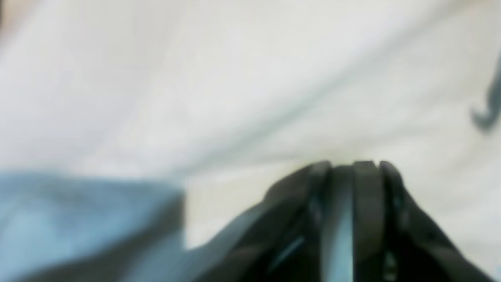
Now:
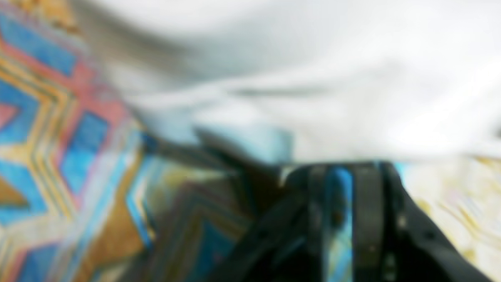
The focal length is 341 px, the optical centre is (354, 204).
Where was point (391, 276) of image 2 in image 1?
on the gripper
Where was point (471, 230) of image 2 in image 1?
out of view
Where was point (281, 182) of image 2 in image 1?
moved
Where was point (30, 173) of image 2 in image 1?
out of view
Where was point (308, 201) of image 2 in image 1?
on the gripper
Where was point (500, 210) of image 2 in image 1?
out of view
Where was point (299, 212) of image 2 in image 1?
on the gripper
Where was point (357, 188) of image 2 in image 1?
on the gripper
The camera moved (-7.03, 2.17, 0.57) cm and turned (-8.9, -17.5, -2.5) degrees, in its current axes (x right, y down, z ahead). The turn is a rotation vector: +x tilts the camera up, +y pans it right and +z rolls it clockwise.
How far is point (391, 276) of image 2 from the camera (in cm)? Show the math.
Same point in image 1: it moves with the camera, so can't triangulate
Estimated depth ≈ 9.6 cm
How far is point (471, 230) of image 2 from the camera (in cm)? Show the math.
Same point in image 1: out of view, so can't triangulate
Estimated depth ≈ 14.7 cm
